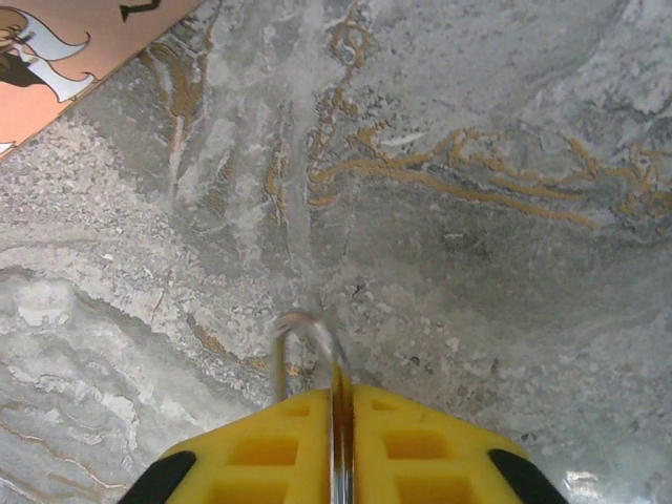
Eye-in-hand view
The point at <616, 260> and the point at <90, 50> differ in depth, and the closer of them is the point at <616, 260>.
The depth of the point at <439, 129> is 10 cm.
The distance from the camera to the point at <30, 140> comes out to 13 cm.
